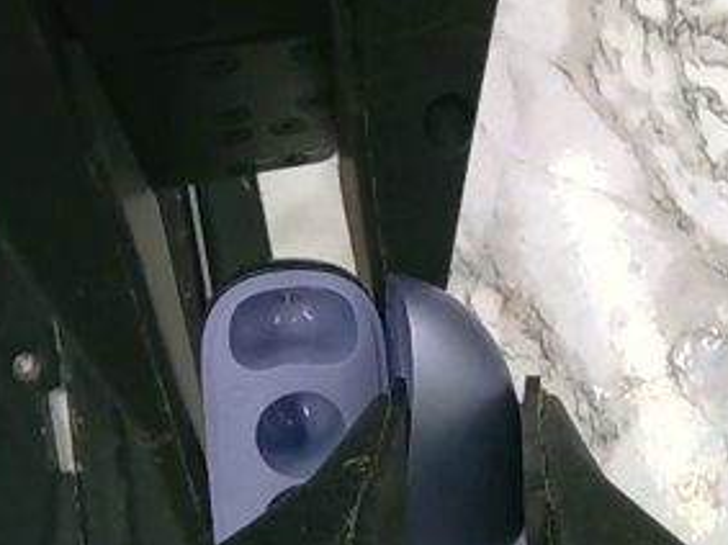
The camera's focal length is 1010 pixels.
**How far off is the spot at pixel (248, 242) from whoever took this picture? No need to be exact. Use a full sentence.**
From the viewpoint of this photo, the spot at pixel (248, 242) is 0.45 metres away.

**Depth reading at the spot at pixel (652, 116)? No need to be exact. Use a full sentence.**
The photo places the spot at pixel (652, 116) at a depth of 0.43 metres.

**Given the spot at pixel (191, 453) and the spot at pixel (181, 206), return the one closer to the camera. Use a full sentence.**
Of the spot at pixel (191, 453) and the spot at pixel (181, 206), nearest the camera position is the spot at pixel (191, 453).

**In terms of depth, which comes first from the camera: the spot at pixel (562, 11) or the spot at pixel (441, 178)? Use a full sentence.**
The nearer to the camera, of the spot at pixel (562, 11) and the spot at pixel (441, 178), is the spot at pixel (441, 178).

**distance from camera to the spot at pixel (574, 294)? No need to be exact. Use a full sentence.**
The camera depth at the spot at pixel (574, 294) is 0.41 metres.

**How far off is the spot at pixel (574, 294) from the spot at pixel (441, 178)? No need to be exact. Use a full sentence.**
The direct distance between the spot at pixel (441, 178) and the spot at pixel (574, 294) works out to 0.27 metres.

